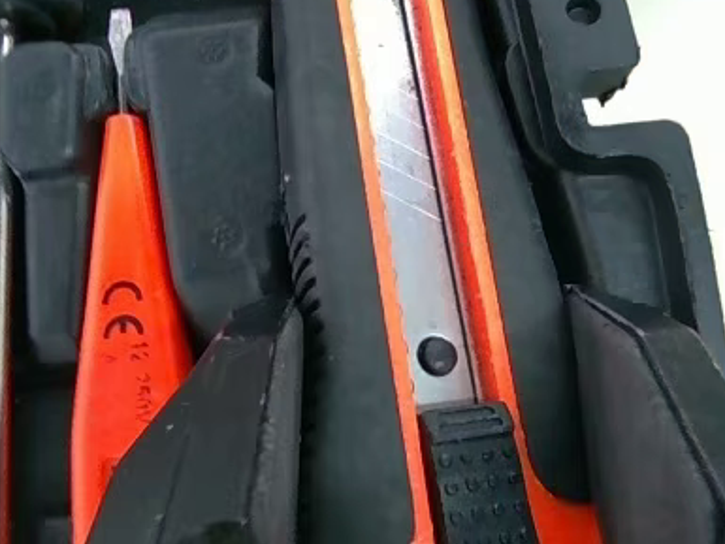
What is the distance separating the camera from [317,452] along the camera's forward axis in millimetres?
92

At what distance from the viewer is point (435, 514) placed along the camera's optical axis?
0.304 feet

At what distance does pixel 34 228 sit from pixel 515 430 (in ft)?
0.23

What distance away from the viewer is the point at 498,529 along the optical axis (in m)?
0.09

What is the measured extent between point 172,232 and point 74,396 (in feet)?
0.09

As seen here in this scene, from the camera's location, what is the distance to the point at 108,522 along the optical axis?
2.46 inches

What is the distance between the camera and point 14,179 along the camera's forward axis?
10.7cm

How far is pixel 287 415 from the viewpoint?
0.09 metres

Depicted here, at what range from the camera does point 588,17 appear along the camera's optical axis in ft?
0.34

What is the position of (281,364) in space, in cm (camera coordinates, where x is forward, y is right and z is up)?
(8.9, -1.0, -1.1)

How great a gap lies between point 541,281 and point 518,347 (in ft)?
0.03

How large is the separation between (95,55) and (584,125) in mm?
70

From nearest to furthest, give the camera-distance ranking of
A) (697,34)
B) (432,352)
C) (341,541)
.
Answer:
(341,541) → (432,352) → (697,34)

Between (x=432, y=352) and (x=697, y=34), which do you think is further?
(x=697, y=34)

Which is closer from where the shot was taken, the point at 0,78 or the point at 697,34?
the point at 0,78

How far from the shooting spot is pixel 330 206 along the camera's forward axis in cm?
9.5

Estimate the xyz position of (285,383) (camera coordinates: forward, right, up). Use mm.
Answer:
(89, -9, -13)
